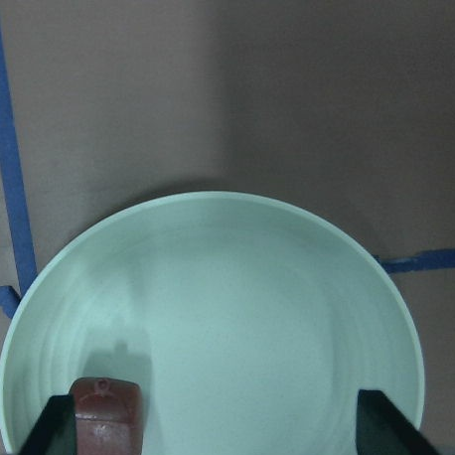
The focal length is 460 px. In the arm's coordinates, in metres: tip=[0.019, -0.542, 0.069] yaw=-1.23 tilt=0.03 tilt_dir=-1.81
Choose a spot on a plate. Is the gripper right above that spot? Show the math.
Plate: at (249, 317)
Where the gripper would land: (199, 336)
Offset right in the image ≈ 0.025 m
Offset up in the image ≈ 0.009 m
Image right, in the arm's axes = (cos(yaw), sin(yaw)) = (cos(-1.23), sin(-1.23)) = (0.334, -0.942)
Image up, in the arm's axes = (-sin(yaw), cos(yaw)) = (0.942, 0.334)
Move = offset right * image right + offset up * image up = 0.025 * (0.334, -0.942) + 0.009 * (0.942, 0.334) = (0.017, -0.021) m
Goal = tip + move = (0.019, -0.542) + (0.017, -0.021) = (0.036, -0.563) m
Distance to move = sqrt(0.017^2 + (-0.021)^2) = 0.027 m
Lined up (within 0.02 m)? 0.027 >= 0.02, so no
